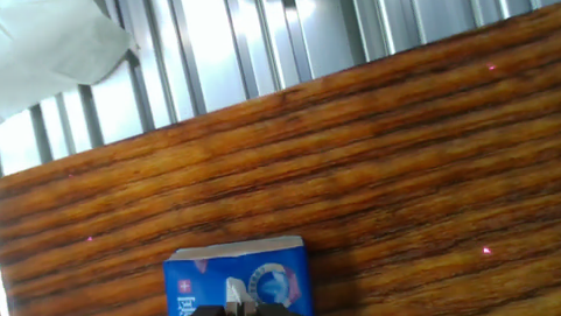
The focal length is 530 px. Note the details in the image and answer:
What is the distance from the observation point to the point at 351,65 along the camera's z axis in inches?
14.82

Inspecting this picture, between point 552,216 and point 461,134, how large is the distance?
0.082m

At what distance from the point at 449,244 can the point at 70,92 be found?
0.292m

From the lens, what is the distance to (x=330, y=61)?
0.377 meters

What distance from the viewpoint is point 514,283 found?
0.370 meters

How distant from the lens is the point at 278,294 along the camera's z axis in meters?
0.327

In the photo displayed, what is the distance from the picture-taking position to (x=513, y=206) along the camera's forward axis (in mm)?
371

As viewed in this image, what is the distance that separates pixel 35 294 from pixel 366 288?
0.792 feet

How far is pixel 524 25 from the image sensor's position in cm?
37.3

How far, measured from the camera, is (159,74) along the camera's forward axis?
381 mm

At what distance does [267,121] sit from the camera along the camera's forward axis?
377 mm

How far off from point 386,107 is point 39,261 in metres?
0.276

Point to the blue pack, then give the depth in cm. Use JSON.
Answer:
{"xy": [240, 286], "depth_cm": 32.9}

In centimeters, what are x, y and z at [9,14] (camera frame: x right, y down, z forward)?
(-17.0, -9.0, 32.4)

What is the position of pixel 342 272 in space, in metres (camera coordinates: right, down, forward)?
(0.043, 0.081, 0.374)
